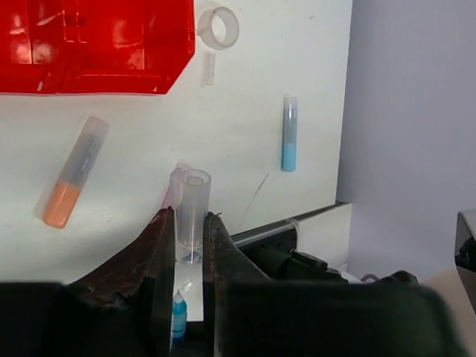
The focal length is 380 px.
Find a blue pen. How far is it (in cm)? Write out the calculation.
Position in the image: (290, 113)
Opposite edges: (288, 171), (290, 97)
Size in pixels = √((290 - 288)² + (171 - 97)²) = 74 px
Actual size ≈ 11.7 cm
Depth = focal length · actual size / size in pixels = 380 · 11.7 / 74 = 60.1 cm
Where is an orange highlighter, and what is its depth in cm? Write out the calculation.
Position in the image: (79, 164)
Opposite edges: (51, 226), (99, 119)
Size in pixels = √((99 - 51)² + (226 - 119)²) = 117 px
Actual size ≈ 11.8 cm
Depth = focal length · actual size / size in pixels = 380 · 11.8 / 117 = 38.3 cm
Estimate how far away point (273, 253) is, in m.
0.575
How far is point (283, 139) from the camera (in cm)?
61.1
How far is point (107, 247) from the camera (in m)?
0.433
